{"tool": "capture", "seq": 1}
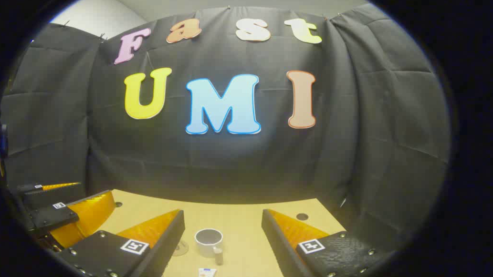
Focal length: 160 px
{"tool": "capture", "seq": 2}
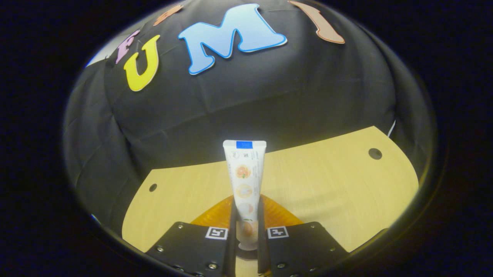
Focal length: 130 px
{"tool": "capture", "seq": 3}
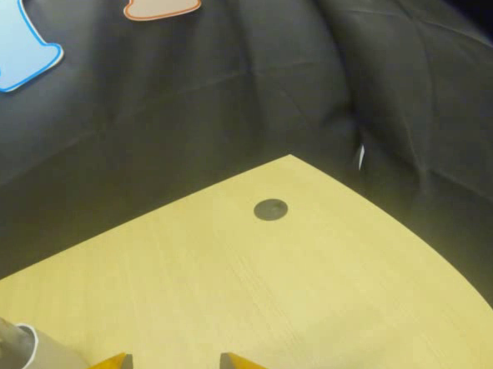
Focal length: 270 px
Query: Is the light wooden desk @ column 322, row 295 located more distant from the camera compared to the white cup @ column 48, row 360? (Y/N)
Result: Y
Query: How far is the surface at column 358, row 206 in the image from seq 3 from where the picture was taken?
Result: About 0.407 meters.
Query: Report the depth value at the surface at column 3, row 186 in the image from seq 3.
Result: Close to 0.382 meters.
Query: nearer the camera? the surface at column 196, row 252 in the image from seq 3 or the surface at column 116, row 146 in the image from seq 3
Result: Going with the surface at column 196, row 252 in the image from seq 3.
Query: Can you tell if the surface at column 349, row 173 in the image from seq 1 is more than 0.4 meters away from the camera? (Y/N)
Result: Y
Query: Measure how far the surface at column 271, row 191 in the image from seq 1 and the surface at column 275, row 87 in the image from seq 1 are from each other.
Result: 0.535 meters
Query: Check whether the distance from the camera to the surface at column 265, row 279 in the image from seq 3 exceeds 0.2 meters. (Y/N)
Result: Y
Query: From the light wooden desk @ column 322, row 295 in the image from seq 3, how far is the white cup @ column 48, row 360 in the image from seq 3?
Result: It comes to 0.289 meters.
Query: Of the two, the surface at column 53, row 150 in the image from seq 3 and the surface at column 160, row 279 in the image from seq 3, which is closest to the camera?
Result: The surface at column 160, row 279 in the image from seq 3 is nearer.
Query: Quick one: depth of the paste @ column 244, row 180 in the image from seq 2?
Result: That's 0.115 meters.
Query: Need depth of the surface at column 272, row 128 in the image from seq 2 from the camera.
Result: Its depth is about 0.403 meters.
